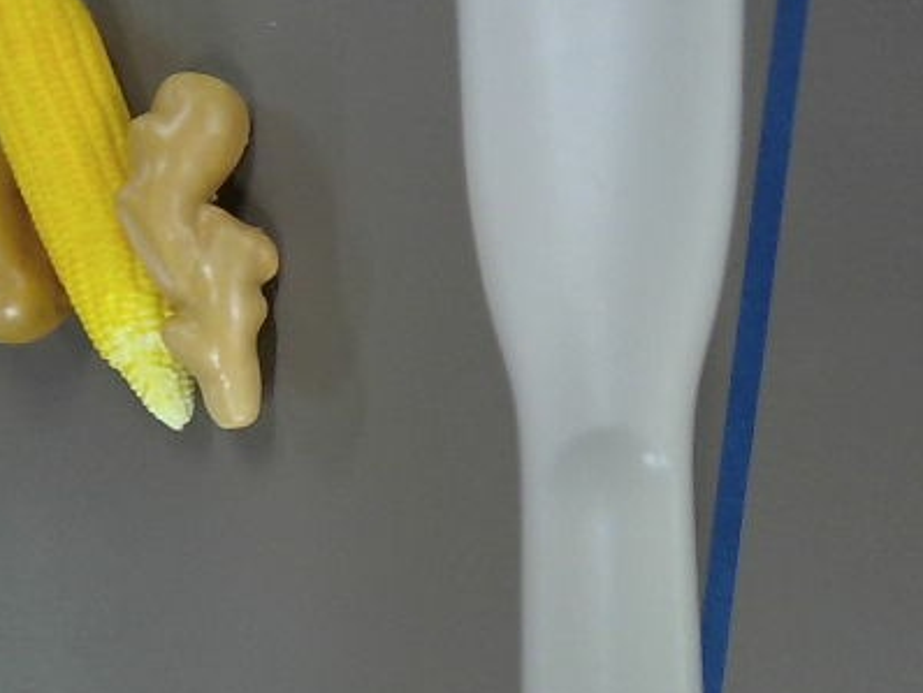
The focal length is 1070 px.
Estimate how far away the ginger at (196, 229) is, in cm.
39.6
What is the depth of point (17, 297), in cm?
42.5
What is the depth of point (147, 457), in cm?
46.2
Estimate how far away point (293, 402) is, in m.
0.428
